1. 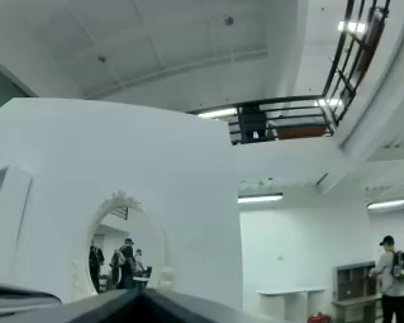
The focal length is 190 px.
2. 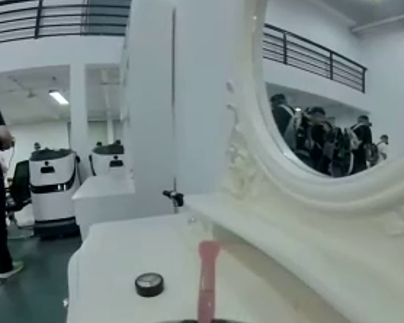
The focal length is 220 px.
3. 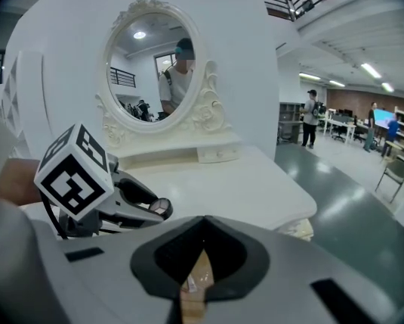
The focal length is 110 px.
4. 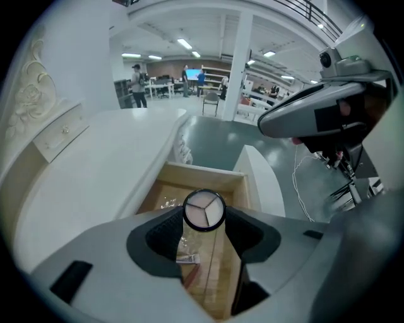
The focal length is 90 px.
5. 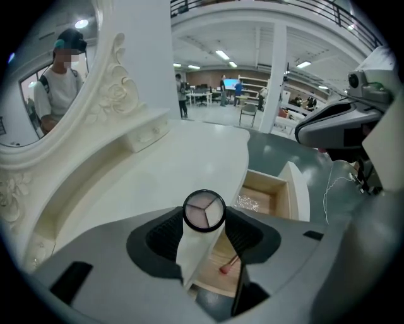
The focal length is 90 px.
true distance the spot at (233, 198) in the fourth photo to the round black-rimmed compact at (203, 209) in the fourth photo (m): 0.15
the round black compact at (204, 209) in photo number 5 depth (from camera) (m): 0.10
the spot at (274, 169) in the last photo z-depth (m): 1.29
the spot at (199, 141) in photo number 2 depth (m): 0.92
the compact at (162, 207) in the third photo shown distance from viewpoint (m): 0.21
